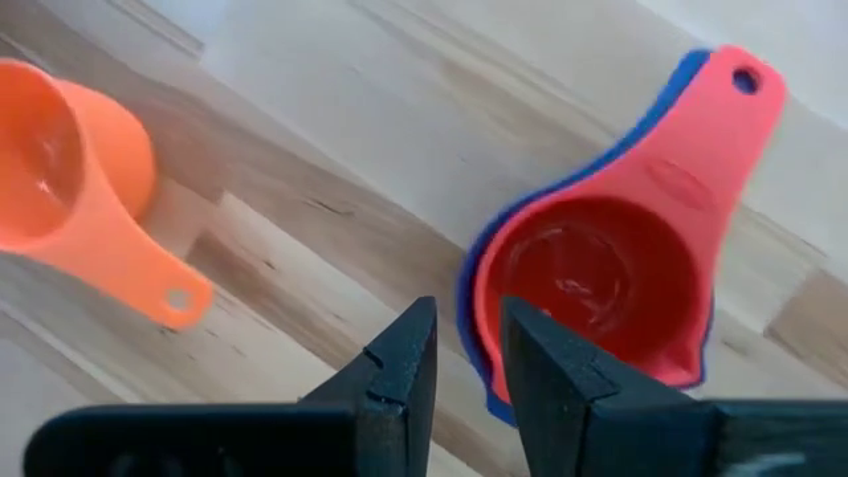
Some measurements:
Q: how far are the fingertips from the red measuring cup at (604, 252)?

0.096 m

